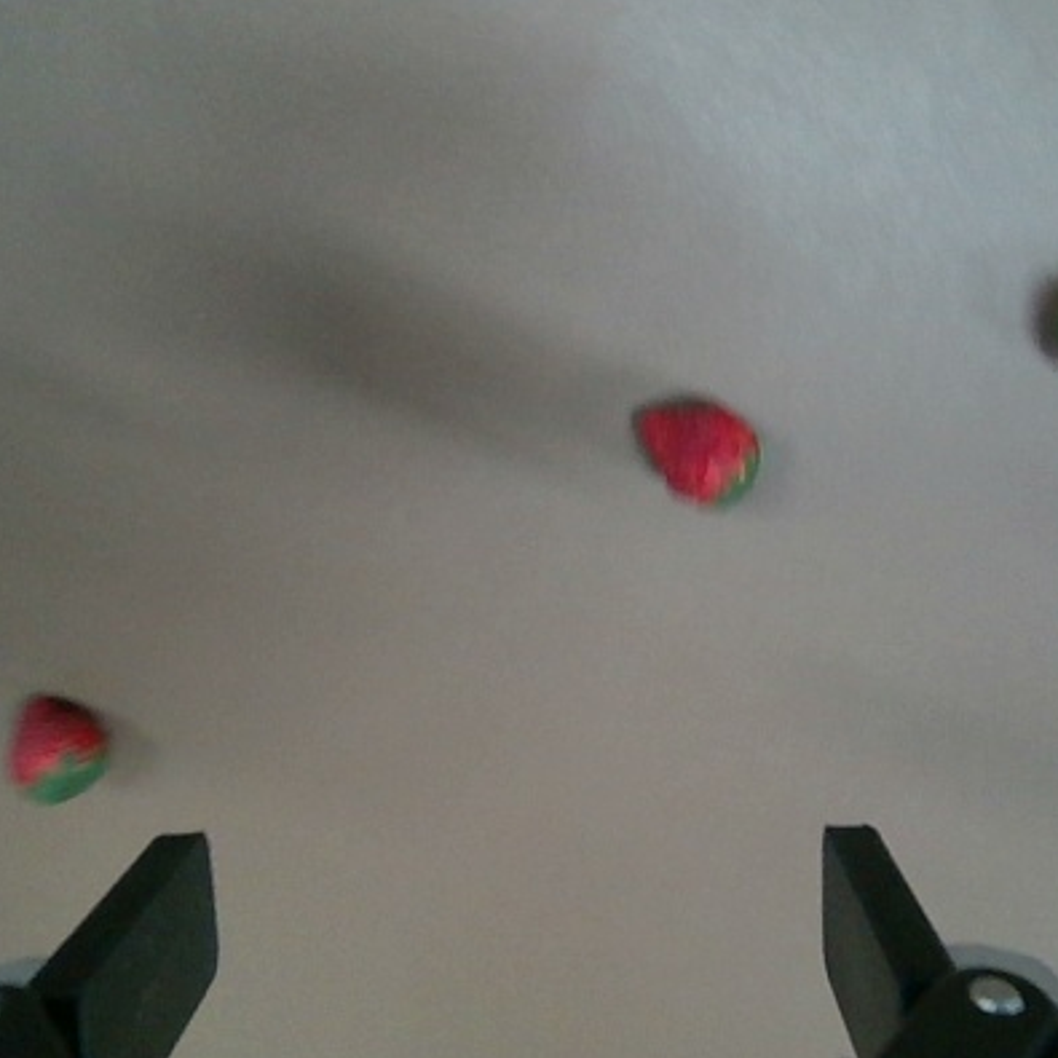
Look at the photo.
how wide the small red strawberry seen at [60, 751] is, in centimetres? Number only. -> 3.1
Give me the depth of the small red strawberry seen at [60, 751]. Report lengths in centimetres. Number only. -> 35.4
